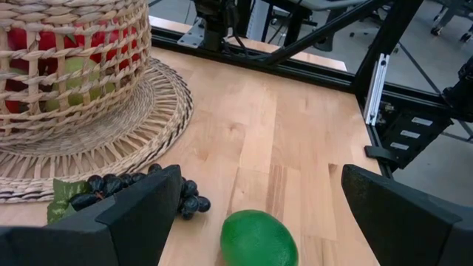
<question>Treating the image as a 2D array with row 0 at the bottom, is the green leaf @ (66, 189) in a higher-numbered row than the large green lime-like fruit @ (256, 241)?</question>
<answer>yes</answer>
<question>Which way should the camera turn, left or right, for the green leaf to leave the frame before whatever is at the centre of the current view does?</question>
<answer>right</answer>
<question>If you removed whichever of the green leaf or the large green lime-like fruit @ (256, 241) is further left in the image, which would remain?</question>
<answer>the large green lime-like fruit</answer>
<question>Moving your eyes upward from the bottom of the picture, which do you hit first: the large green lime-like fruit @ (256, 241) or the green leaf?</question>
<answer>the large green lime-like fruit</answer>
